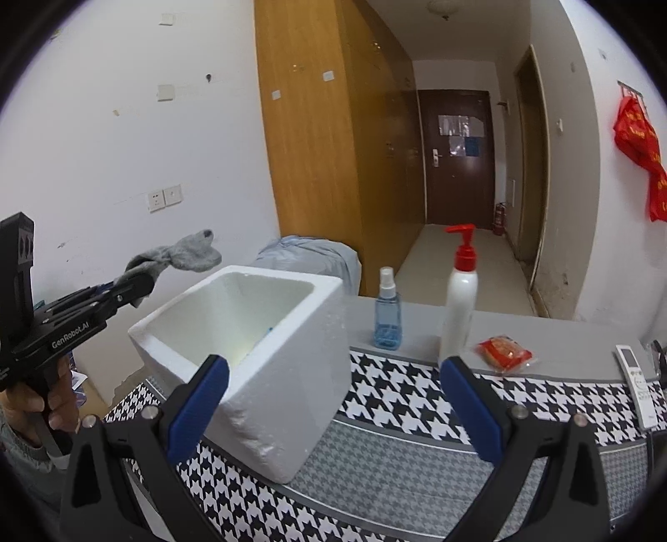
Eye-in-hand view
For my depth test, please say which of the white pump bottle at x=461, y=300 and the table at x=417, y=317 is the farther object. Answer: The table.
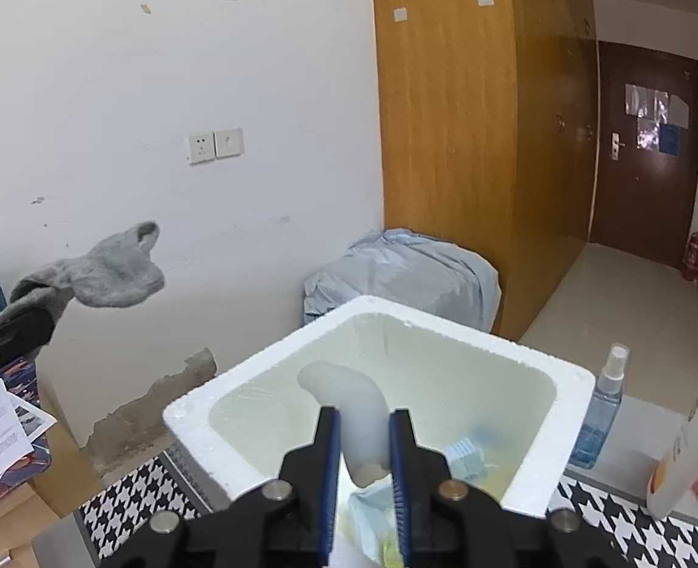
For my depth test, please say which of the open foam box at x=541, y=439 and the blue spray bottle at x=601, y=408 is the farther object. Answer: The blue spray bottle.
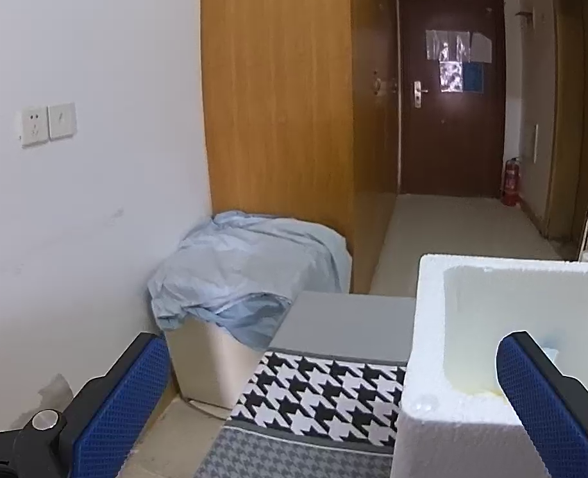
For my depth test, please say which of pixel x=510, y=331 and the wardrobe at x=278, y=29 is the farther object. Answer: The wardrobe at x=278, y=29.
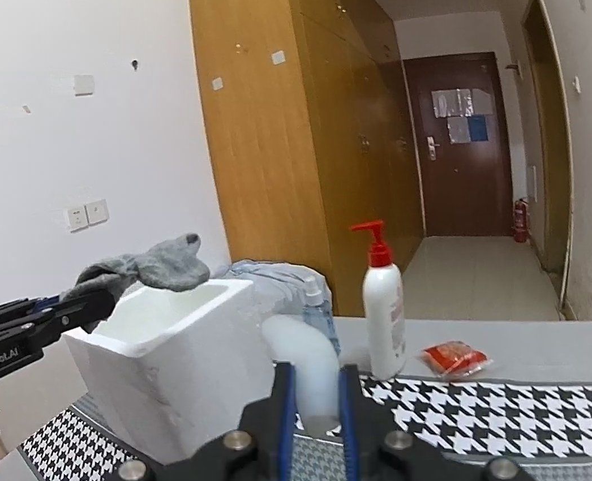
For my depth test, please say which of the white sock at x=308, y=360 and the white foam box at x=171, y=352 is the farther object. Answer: The white foam box.
